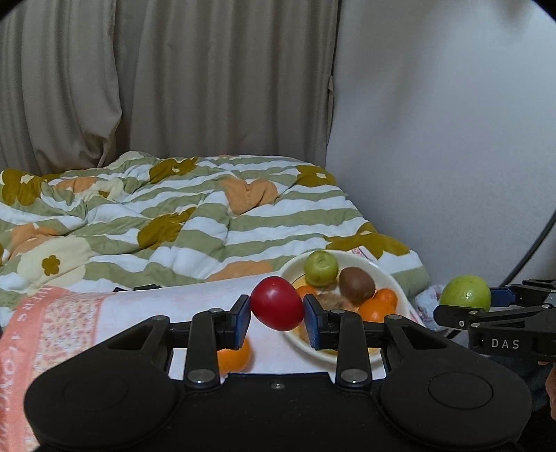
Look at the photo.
[request] At a constant speed, which of the orange at 230,360 or the red cherry tomato at 277,305 would the camera reach later if heading straight for it?
[reply] The orange.
[request] To move the cloth at 141,220 farther from the middle of the picture, which way would it have to go, left or right?
[reply] Left.
